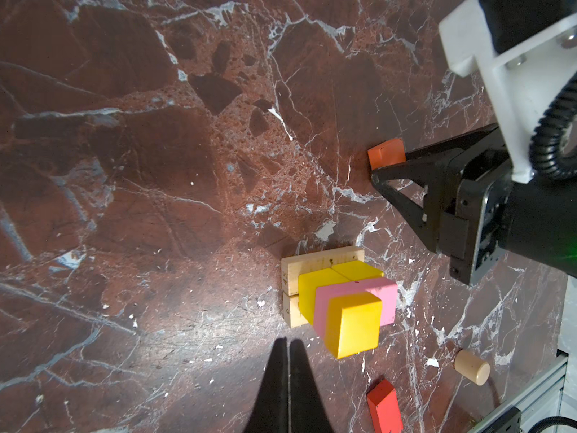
[request] To grasp the yellow-orange cube at (352, 329), what opening width is needed? (Unit: mm) Use a full sentence.
[reply] Side to side, the width of the yellow-orange cube at (352, 329) is about 33 mm.
